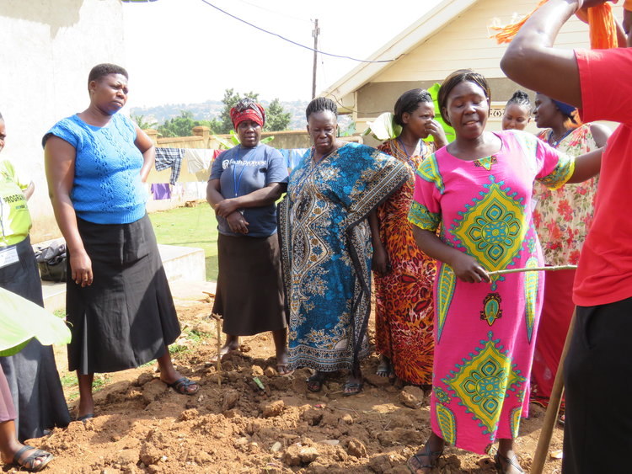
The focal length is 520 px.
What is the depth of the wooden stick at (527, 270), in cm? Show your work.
Edges: (488, 273), (577, 266)
True size ~ 33.0 cm
Size in pixels = sqrt((577 - 488)**2 + (273 - 266)**2) = 89 px
Depth = focal length * true size / size in pixels = 520 * 33.0 / 89 = 192.8 cm
